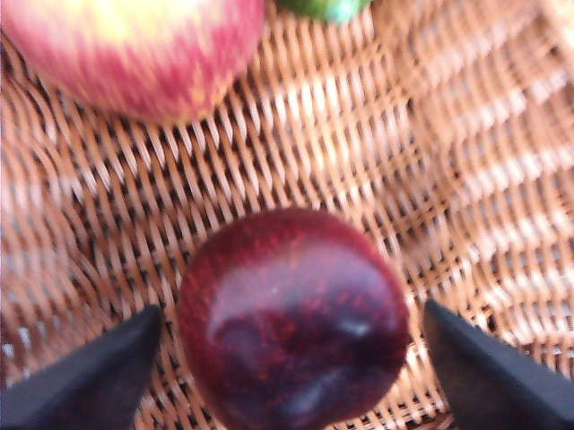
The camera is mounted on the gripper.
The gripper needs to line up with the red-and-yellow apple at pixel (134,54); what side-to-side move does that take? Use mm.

Left 38 mm

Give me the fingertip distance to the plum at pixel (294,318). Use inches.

Approximately 1.2 in

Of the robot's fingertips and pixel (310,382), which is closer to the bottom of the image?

Pixel (310,382)

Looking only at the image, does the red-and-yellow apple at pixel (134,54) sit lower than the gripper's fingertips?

No

